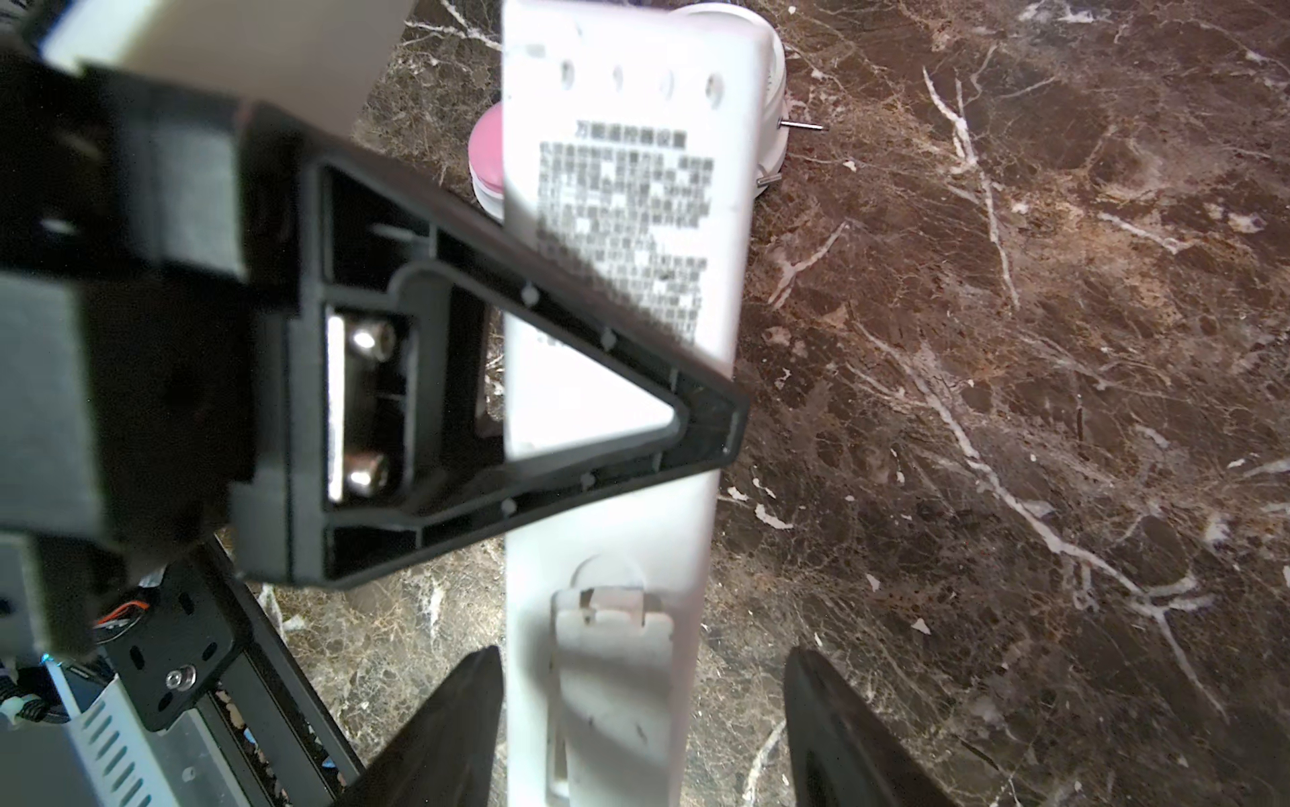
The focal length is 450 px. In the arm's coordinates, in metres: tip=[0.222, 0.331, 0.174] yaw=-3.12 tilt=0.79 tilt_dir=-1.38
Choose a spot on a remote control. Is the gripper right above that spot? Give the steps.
Remote control: at (629, 539)
Where the gripper would land: (641, 668)
Gap right in the image ~ 0.000 m
Gap up in the image ~ 0.026 m
Image right, in the arm's axes = (cos(yaw), sin(yaw)) = (cos(-3.12), sin(-3.12)) = (-1.000, -0.022)
Image up, in the arm's axes = (-sin(yaw), cos(yaw)) = (0.022, -1.000)
Move = gap right * image right + gap up * image up = 0.000 * (-1.000, -0.022) + 0.026 * (0.022, -1.000) = (0.001, -0.026) m
New position = tip + move = (0.222, 0.331) + (0.001, -0.026) = (0.223, 0.305) m
Length of the move = sqrt(0.001**2 + (-0.026)**2) = 0.026 m
Lined up (within 0.02 m)? 0.026 >= 0.02, so no
